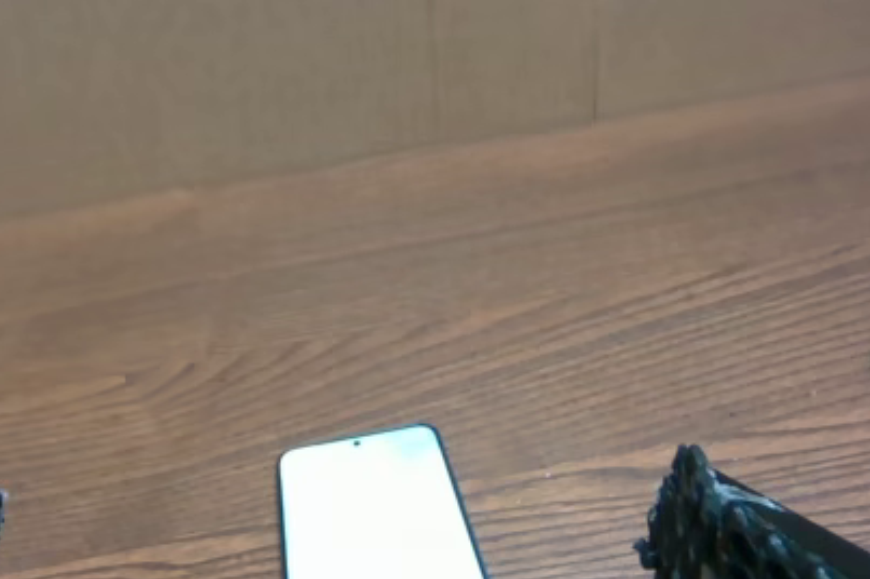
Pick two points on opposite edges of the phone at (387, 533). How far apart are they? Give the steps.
Physical size ~ 7.5 cm
Edges: (284, 540), (469, 529)
Apparent size = sqrt((469 - 284)**2 + (540 - 529)**2) = 185 px
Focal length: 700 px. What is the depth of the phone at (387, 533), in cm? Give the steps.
Distance = focal length * physical size / apparent size = 700 * 7.5 / 185 = 28.4 cm
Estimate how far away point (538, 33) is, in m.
0.60
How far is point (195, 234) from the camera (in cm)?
54.6
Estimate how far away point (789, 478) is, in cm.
28.5
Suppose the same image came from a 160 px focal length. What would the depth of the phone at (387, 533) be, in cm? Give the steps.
Distance = focal length * physical size / apparent size = 160 * 7.5 / 185 = 6.5 cm
